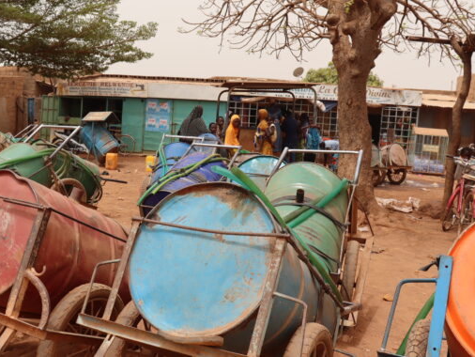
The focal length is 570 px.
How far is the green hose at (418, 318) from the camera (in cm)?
303.1
